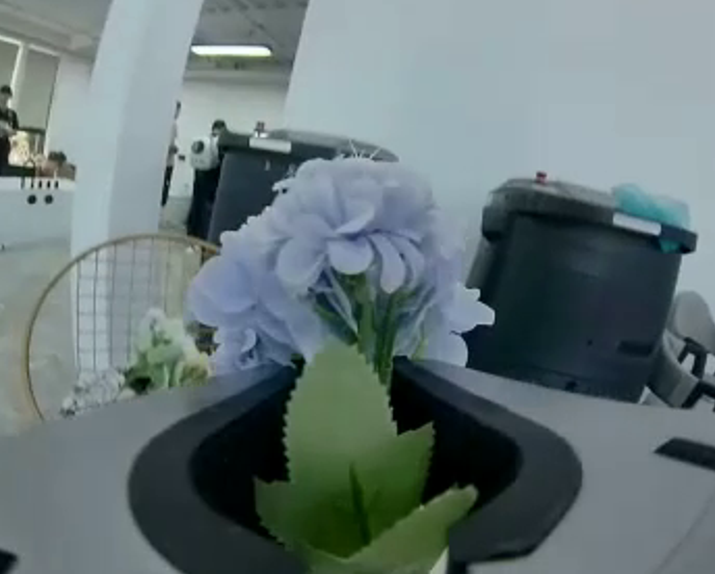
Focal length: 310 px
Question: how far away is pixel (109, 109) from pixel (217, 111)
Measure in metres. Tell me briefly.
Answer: roughly 4.36 m

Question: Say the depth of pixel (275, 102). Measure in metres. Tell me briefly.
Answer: The depth is 3.94 m.

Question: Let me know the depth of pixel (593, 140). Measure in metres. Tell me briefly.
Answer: 1.24 m from the camera.

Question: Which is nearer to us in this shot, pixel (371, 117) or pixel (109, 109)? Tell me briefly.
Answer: Pretty sure it's pixel (109, 109).

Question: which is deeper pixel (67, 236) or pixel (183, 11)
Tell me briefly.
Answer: The farther one is pixel (67, 236).

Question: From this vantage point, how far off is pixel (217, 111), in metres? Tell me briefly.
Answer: I'd estimate 4.14 m.

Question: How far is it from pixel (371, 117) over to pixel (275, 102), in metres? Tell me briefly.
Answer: Approximately 3.32 m.

